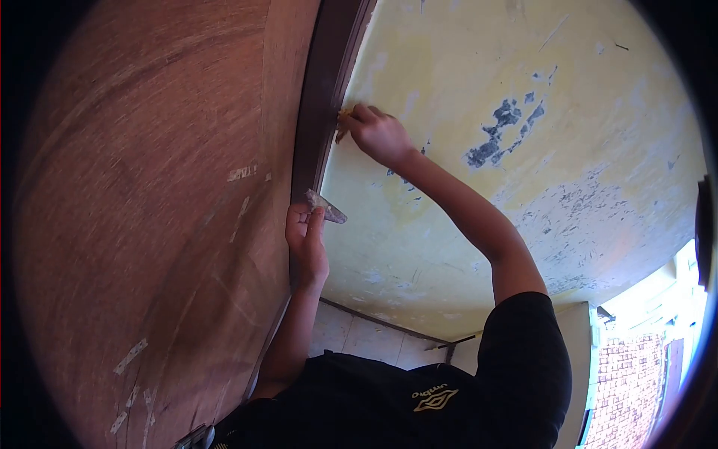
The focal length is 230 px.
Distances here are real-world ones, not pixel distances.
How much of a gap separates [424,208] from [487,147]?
23.6cm

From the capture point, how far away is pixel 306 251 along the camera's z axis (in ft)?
1.177

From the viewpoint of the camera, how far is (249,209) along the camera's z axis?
0.390 meters

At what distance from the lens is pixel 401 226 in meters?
0.659

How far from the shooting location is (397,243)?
2.397 feet

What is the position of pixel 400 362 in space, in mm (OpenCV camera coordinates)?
(261, 889, 1400)

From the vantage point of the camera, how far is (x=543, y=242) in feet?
1.692

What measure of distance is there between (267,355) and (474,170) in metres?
0.567

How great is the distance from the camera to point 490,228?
1.173 ft

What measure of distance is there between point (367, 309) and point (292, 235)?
3.513 feet

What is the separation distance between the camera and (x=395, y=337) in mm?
1510

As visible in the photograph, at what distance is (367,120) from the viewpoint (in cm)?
35.1

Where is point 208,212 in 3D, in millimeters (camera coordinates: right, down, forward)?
(-208, -28, 259)

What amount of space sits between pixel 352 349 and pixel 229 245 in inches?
48.99

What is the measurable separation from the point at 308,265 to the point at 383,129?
0.253m

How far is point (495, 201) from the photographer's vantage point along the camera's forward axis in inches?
18.83

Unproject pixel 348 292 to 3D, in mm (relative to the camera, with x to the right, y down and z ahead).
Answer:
(-78, 314, 1202)

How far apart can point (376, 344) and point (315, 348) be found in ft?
1.340
